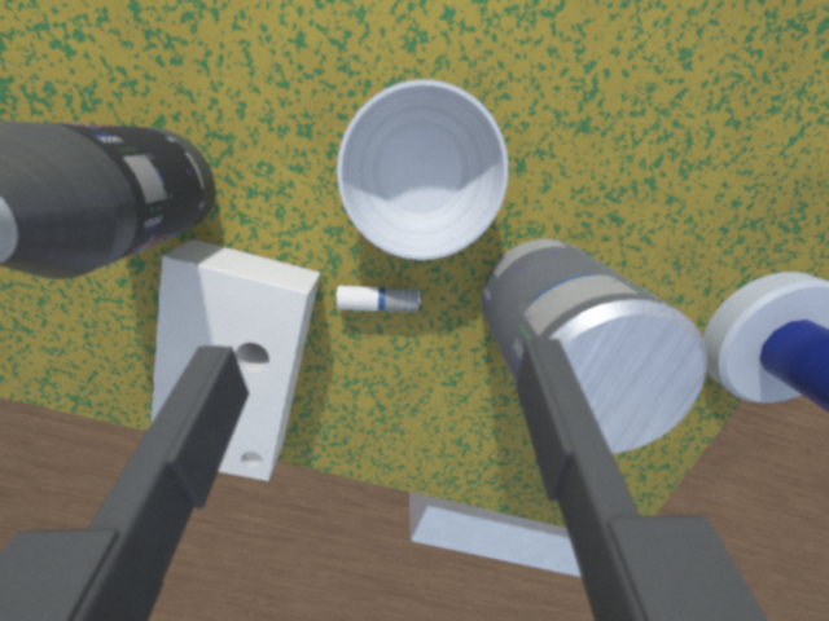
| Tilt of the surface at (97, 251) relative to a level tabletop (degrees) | 59 deg |
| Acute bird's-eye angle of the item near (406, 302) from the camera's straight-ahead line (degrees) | 82 deg |
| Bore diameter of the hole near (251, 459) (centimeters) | 1.4 cm |
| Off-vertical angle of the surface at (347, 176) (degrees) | 22 deg |
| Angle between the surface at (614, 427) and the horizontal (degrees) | 0 deg |
